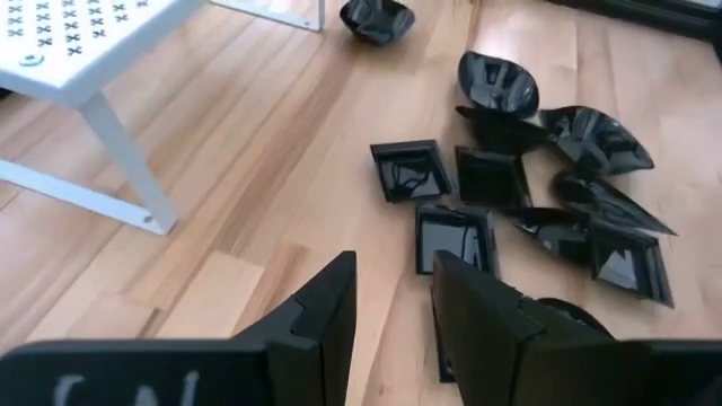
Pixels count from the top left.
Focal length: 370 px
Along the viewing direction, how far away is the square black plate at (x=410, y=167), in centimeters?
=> The camera is 32.0 centimeters from the square black plate at (x=410, y=167).
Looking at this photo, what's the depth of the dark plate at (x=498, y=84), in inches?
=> Looks like 15.6 inches.
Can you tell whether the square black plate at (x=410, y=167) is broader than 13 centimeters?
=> no
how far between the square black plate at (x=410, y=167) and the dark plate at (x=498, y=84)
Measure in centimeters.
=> They're about 16.3 centimeters apart.
